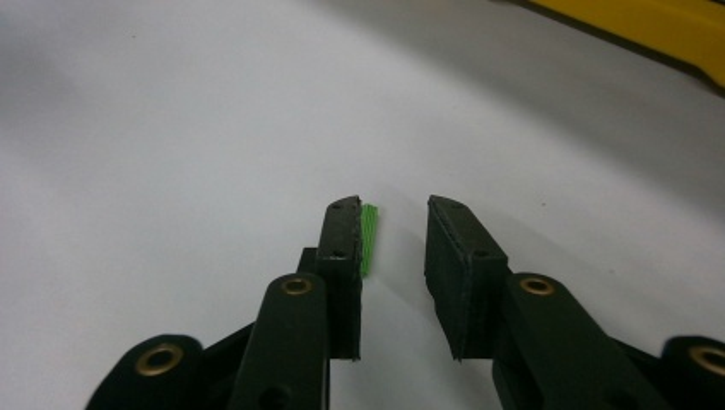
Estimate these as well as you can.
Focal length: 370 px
Which one is more distant from the lens: pixel <695, 275> or pixel <520, 385>?

pixel <695, 275>

From pixel <123, 70>, how far is pixel <228, 101>? I need it in millimetres. Digits only.

65

Tell me the distance from the camera to pixel <50, 164>. I need it in millimetres. Digits only.

161

Calculate the distance from pixel <50, 164> to pixel <154, 286>. I need it in millimetres. Digits only.

85

In terms of depth, which comes first from the camera: pixel <228, 101> or pixel <154, 286>?

pixel <154, 286>

Which one is deeper in the image, pixel <465, 103> or pixel <123, 70>?

pixel <123, 70>

